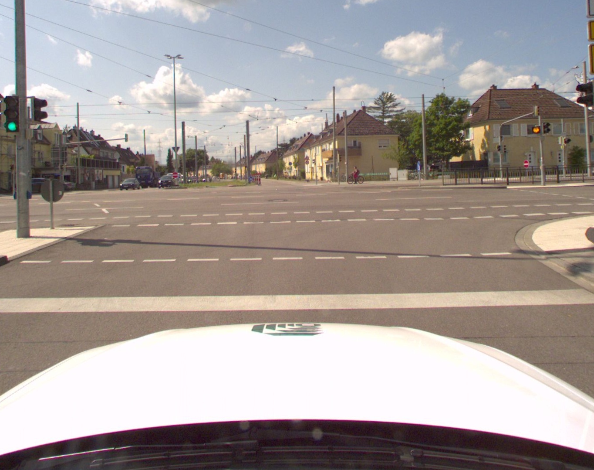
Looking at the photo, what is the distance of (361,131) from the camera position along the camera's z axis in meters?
58.6

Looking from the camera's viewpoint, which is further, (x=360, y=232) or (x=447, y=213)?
(x=447, y=213)

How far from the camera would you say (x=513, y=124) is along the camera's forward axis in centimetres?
4458

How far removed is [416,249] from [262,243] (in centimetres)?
291

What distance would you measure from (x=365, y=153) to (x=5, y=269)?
55.5 m

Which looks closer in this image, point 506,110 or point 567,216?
point 567,216

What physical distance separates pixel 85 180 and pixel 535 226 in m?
57.6

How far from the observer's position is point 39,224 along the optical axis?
11.9m

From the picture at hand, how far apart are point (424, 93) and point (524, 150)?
12312 millimetres

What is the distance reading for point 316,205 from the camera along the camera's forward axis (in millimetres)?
15011

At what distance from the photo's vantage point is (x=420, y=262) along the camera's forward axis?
687 centimetres

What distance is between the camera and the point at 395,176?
46.3 meters

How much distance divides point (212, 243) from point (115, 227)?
3.68 meters

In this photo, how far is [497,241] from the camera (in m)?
8.43

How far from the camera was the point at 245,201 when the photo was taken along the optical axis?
17.0m

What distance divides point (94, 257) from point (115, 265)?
813 millimetres

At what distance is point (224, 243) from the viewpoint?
8.51 metres

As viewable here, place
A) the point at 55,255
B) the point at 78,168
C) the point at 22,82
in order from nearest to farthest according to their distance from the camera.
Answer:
the point at 55,255 < the point at 22,82 < the point at 78,168

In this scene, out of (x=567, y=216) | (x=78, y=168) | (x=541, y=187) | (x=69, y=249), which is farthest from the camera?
(x=78, y=168)

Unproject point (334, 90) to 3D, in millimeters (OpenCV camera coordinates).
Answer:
(4841, -18335, 52347)

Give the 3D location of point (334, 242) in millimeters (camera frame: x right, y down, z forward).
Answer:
(738, 110, 8448)

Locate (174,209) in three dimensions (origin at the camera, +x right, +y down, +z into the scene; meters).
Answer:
(-4.29, -0.88, 14.67)

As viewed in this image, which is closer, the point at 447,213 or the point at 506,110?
the point at 447,213
